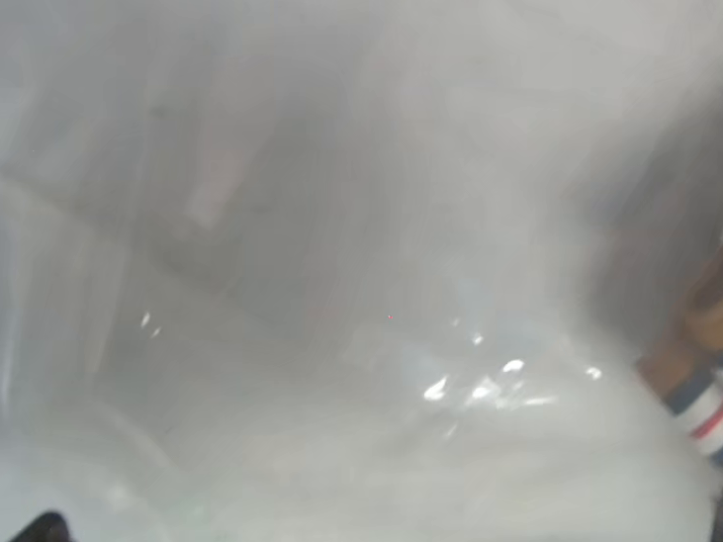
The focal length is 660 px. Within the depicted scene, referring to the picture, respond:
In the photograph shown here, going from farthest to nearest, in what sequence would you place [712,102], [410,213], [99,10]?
1. [712,102]
2. [410,213]
3. [99,10]

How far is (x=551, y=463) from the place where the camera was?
18.6cm

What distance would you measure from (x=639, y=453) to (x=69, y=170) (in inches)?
6.47

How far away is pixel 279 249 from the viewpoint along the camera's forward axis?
0.537ft

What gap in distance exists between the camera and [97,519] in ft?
0.523

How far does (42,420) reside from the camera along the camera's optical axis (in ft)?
0.508

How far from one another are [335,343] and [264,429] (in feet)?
0.081

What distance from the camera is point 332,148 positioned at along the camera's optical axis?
16.4 centimetres

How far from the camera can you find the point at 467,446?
180 millimetres

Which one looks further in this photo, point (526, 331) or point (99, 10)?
point (526, 331)

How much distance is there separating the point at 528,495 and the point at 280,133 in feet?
0.361

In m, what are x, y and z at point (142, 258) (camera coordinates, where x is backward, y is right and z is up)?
(-0.157, -0.050, 0.004)

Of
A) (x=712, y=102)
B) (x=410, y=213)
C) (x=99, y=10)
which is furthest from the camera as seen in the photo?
(x=712, y=102)

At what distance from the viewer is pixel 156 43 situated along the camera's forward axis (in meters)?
0.153

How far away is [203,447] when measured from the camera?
164 millimetres

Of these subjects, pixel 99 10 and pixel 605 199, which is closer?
pixel 99 10

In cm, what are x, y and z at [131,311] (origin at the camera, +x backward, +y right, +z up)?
(-15.7, -5.2, -0.7)

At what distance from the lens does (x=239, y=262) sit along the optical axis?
0.531ft

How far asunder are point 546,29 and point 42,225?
0.136 meters

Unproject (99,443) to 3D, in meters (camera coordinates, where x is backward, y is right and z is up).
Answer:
(-0.158, -0.057, -0.034)

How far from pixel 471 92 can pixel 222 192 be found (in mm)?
69

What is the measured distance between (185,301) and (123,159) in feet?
0.110

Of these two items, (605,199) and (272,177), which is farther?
(605,199)
